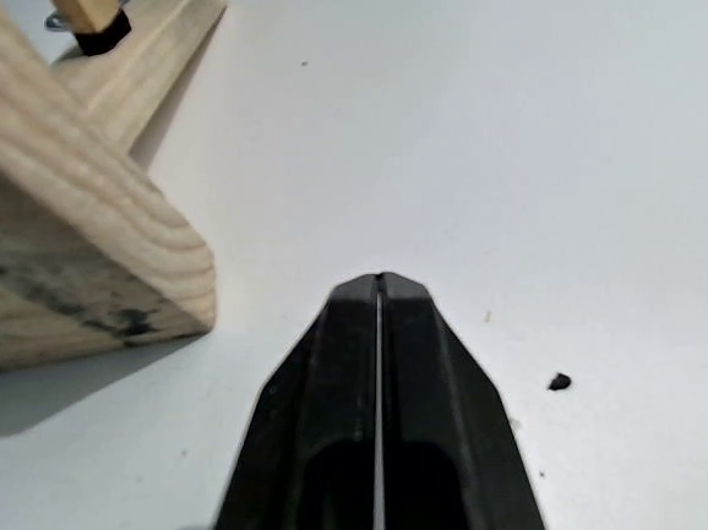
dist the board at [82, 231] to pixel [10, 289] (centimetres)?

2.4

From this vantage point, how far off is the board at [82, 231] (centimetres)?

6.8

Tell me which of pixel [43, 321] and pixel [97, 71] sits nearer to the lens.

pixel [43, 321]

Give me the direct distance from pixel [38, 429] to pixel [575, 381]. [centimetres]

13.2

Say the depth of pixel [10, 289]. [centimetres]

7.6

